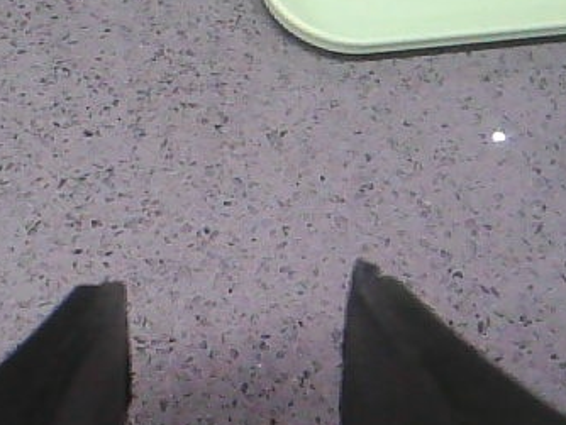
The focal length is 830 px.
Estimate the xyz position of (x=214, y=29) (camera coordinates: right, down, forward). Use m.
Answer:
(-0.025, -0.067, 0.300)

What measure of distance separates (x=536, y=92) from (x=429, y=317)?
0.223m

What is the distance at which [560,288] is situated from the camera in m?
0.272

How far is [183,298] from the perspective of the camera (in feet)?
0.832

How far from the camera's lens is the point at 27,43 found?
0.939 feet

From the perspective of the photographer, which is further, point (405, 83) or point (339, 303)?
point (405, 83)

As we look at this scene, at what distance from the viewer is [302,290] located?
260 mm

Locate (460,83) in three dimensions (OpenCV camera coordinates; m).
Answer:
(0.064, -0.047, 0.304)

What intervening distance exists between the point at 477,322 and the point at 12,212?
148mm

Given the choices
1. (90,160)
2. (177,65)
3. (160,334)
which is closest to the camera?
(160,334)

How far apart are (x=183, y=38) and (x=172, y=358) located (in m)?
0.117

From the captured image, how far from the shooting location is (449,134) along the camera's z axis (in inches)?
11.55

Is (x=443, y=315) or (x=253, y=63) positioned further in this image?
(x=253, y=63)

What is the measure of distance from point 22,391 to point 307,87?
22.1 cm

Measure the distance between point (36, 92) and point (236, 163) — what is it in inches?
2.87

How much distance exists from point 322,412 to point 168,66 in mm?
128

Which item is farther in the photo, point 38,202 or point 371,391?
point 38,202

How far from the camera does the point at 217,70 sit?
29.2 centimetres

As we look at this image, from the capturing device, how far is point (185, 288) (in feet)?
0.837

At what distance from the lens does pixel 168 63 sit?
0.952ft

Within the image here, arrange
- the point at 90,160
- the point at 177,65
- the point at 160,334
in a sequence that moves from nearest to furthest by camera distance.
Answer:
the point at 160,334, the point at 90,160, the point at 177,65

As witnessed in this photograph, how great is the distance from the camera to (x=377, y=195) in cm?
27.9

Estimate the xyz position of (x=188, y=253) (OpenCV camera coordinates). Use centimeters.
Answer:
(-2.9, 1.3, 26.0)
